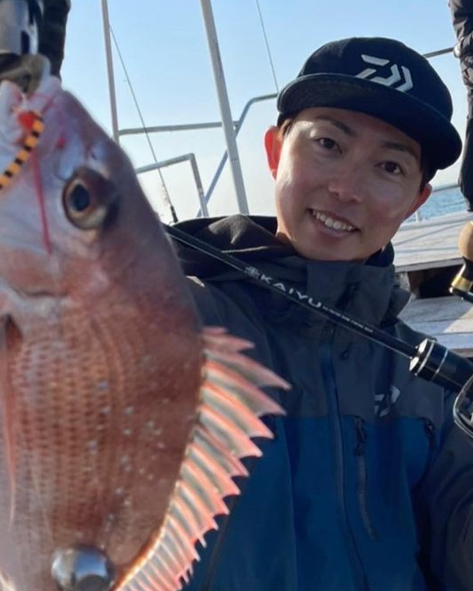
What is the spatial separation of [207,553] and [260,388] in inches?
20.5

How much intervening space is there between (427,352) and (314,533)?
1.64 feet

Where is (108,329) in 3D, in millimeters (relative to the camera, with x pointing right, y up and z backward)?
(-191, -51, -1222)

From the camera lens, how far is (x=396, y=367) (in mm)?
2090

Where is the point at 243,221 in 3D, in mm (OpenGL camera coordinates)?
(19, 191, -2152)

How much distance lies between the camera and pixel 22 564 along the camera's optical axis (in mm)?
1277

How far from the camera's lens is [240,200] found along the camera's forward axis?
6677 mm

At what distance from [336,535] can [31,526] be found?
32.6 inches

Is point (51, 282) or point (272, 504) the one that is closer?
point (51, 282)

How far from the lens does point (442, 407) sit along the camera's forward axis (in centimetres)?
210

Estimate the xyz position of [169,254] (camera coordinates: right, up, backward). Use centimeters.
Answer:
(-10, 6, -128)

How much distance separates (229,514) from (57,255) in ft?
2.79

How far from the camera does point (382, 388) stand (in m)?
2.05

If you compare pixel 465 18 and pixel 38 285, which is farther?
pixel 465 18

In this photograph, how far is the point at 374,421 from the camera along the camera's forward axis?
78.5 inches

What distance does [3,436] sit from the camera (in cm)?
127

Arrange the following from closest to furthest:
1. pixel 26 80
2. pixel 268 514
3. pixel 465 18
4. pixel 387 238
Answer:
1. pixel 26 80
2. pixel 268 514
3. pixel 387 238
4. pixel 465 18

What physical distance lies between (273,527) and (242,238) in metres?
0.75

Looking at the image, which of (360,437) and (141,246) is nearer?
(141,246)

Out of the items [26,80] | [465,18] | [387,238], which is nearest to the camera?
[26,80]

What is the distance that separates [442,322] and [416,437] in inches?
153

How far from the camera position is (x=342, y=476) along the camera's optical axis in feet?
6.19

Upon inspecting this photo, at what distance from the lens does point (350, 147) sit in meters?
2.07
